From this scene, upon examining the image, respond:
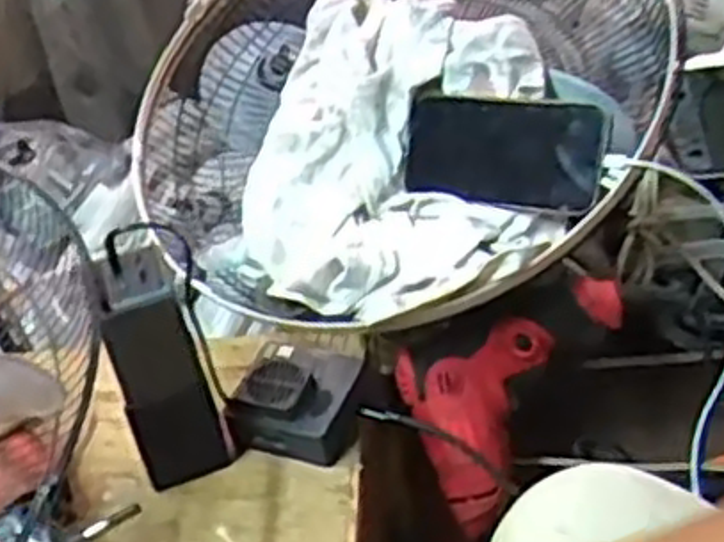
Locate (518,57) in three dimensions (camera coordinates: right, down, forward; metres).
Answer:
(0.119, -0.162, 0.854)

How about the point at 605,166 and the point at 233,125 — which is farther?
the point at 233,125

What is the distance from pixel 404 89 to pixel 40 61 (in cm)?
69.2

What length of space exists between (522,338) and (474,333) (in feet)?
0.175

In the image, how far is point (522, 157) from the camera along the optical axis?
81.1 cm

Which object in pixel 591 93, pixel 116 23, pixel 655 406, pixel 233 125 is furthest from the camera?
pixel 116 23

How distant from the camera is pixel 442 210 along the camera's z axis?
2.729ft

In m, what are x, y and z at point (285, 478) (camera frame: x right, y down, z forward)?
(-0.050, 0.136, 0.740)

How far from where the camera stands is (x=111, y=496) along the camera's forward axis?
756mm

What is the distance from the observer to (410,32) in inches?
34.40

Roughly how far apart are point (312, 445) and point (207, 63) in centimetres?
47.7

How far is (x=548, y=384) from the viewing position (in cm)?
90.4

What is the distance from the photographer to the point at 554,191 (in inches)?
31.10

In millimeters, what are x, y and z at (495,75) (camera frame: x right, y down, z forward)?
(101, -148, 849)

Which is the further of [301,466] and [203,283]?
[203,283]

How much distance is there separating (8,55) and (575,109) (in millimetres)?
865

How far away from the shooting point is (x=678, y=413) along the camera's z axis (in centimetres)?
92.2

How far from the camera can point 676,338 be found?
2.925ft

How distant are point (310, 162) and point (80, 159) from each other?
1.393 ft

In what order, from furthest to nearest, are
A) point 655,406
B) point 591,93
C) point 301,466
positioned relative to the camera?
1. point 655,406
2. point 591,93
3. point 301,466

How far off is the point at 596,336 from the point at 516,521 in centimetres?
34.5

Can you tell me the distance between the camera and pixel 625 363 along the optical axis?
34.67 inches

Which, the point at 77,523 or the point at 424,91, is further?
the point at 424,91
